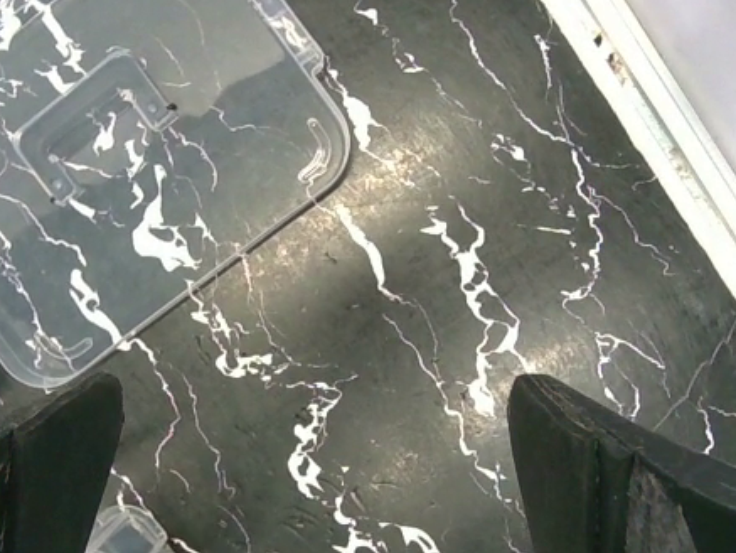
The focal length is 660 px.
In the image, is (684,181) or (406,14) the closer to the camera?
(406,14)

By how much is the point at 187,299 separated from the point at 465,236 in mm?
154

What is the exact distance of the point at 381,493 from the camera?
36.5cm

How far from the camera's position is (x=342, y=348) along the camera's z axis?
1.182ft

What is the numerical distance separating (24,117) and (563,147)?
0.288 m

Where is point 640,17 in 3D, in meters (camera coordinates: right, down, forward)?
(0.150, -0.142, 0.373)

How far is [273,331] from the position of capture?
0.360 meters

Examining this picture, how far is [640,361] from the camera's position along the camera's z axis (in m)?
0.358

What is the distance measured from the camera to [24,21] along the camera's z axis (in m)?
0.352

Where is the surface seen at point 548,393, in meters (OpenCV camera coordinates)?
(0.034, 0.022, 0.126)

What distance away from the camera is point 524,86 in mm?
350

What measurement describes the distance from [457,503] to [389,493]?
38 mm

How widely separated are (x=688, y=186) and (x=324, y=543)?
28.5 centimetres

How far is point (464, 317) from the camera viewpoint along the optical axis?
1.175 feet

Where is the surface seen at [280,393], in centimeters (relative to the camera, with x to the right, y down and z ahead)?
(-4.8, 6.5, 36.2)

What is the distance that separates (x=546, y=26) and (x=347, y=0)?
103 millimetres

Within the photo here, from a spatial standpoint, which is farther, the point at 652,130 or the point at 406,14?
the point at 652,130

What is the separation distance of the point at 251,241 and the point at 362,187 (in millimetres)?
66

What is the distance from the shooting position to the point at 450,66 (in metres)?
0.350

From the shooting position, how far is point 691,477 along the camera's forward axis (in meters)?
0.085
